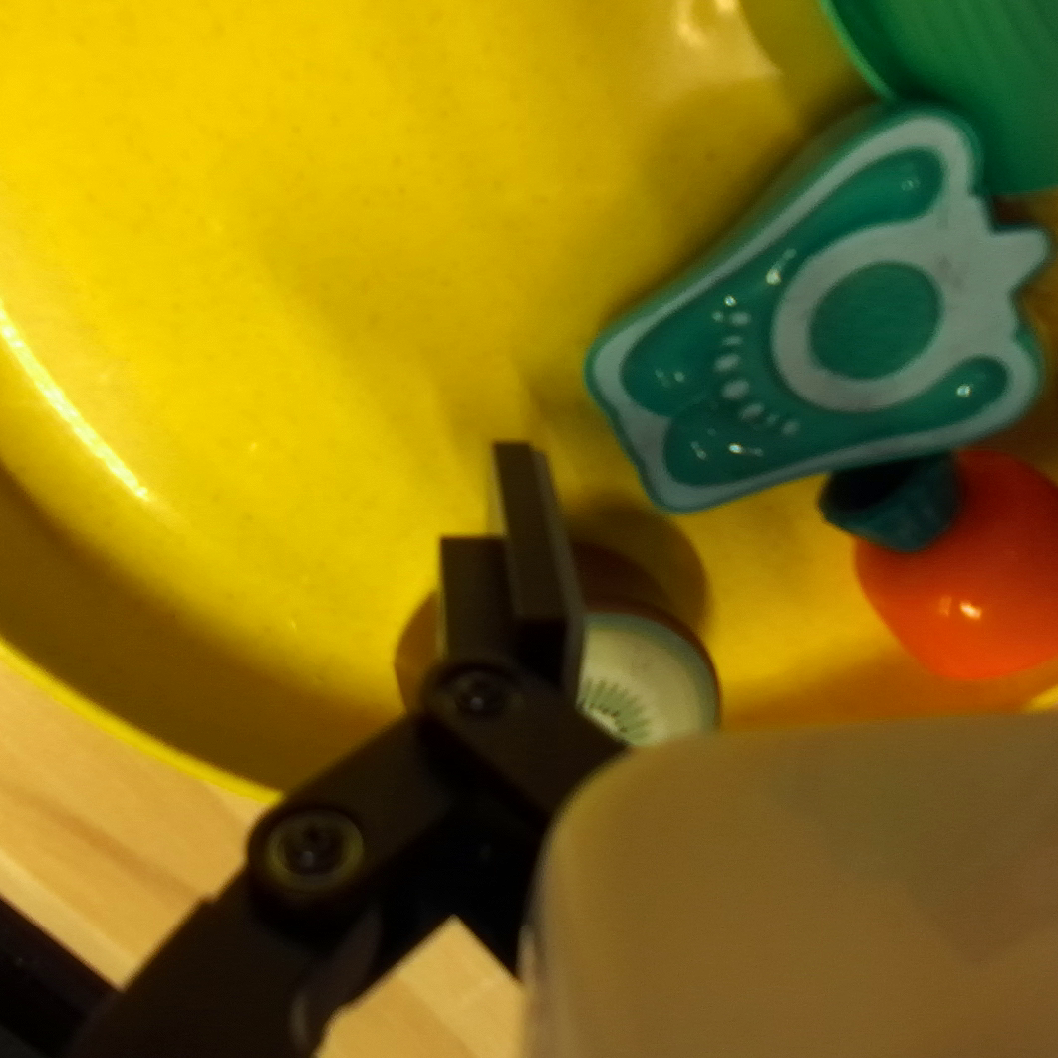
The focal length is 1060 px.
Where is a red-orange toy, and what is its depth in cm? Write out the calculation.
Location: (986, 592)
Endpoints: (932, 458), (1034, 666)
Size in the image = sqrt((1034 - 932)**2 + (666 - 458)**2) = 232 px
Actual size ~ 3.5 cm
Depth = focal length * actual size / size in the image = 1060 * 3.5 / 232 = 16.0 cm
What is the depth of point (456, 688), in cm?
10.3
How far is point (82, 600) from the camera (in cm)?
15.1
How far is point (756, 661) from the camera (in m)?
0.19
